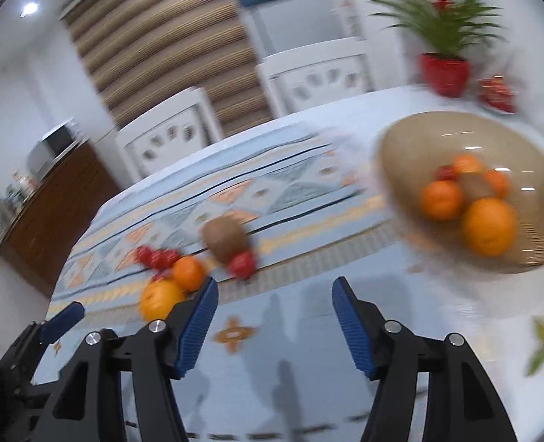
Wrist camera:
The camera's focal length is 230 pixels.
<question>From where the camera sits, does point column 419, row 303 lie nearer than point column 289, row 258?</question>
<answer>Yes</answer>
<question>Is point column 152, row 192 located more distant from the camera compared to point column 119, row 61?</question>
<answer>No</answer>
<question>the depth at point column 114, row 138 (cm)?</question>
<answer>158.2 centimetres</answer>
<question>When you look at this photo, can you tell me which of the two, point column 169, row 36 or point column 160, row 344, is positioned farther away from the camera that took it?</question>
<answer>Point column 169, row 36</answer>
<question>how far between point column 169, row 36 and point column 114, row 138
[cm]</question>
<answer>97.1 centimetres</answer>
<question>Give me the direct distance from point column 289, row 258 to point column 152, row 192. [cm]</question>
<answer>41.2 centimetres</answer>
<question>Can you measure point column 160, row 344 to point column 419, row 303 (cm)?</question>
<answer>19.2 centimetres</answer>
